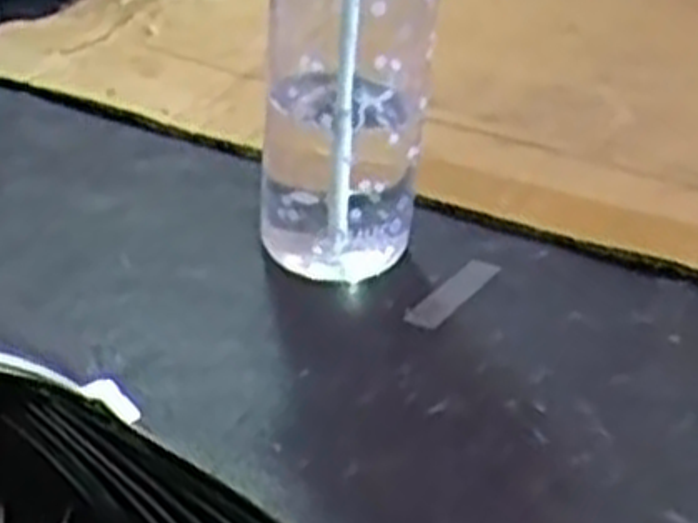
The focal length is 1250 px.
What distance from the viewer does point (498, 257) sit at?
2.167 ft

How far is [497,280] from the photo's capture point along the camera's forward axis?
2.088 feet

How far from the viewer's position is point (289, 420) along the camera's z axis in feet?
1.744

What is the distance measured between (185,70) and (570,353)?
36.3cm

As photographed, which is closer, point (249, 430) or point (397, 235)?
point (249, 430)

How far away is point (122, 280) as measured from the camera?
0.609 metres

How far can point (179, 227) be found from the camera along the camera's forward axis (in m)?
0.674

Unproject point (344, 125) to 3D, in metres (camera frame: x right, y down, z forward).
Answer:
(-0.002, -0.065, 0.598)

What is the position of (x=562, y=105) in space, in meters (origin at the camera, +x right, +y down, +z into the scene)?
(0.138, -0.101, 0.818)

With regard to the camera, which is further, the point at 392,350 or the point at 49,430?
the point at 392,350

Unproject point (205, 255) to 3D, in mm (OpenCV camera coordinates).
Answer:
(-75, -3, 650)

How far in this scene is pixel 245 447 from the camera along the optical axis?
1.677ft

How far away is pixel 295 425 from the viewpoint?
1.732 feet

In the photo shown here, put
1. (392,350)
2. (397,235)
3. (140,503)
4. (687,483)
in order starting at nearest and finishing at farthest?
(140,503)
(687,483)
(392,350)
(397,235)

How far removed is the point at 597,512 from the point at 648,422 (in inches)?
2.60

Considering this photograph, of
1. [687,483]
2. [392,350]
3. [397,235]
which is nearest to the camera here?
[687,483]

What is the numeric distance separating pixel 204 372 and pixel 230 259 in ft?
0.322

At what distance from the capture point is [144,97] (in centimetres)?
78.6

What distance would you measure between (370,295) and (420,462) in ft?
0.416

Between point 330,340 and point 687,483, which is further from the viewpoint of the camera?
point 330,340

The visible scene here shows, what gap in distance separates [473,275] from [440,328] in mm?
48

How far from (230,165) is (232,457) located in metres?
0.260

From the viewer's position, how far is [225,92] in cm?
80.5
